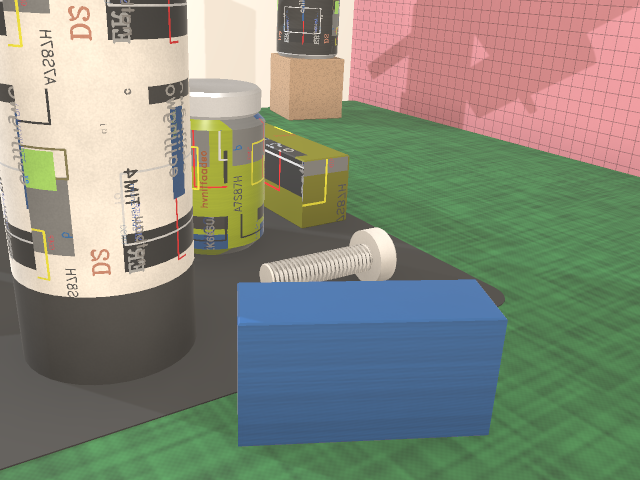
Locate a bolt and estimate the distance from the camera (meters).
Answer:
(356,258), 0.356 meters

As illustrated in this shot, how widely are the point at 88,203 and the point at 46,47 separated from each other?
0.055m

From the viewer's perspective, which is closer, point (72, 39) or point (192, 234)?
point (72, 39)

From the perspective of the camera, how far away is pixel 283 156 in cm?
44.9

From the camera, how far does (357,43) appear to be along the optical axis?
2.979 feet

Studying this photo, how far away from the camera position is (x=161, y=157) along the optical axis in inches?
9.86

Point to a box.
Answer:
(306, 87)

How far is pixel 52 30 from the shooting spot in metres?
0.218

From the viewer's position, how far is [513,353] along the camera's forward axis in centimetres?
30.8

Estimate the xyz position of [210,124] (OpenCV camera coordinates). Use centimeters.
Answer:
(-6.1, -6.4, 36.7)

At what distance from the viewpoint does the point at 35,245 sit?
0.249 metres

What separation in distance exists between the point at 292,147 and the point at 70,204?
0.238 meters

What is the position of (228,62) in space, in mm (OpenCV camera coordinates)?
(-400, -776, 2880)

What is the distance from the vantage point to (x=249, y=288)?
0.803 feet

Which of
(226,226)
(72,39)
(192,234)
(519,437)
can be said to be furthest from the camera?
(226,226)

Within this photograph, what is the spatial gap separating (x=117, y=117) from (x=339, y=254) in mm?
154

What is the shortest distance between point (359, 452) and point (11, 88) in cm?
17.8

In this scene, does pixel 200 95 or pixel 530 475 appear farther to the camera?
pixel 200 95

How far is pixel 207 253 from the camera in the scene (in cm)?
39.7
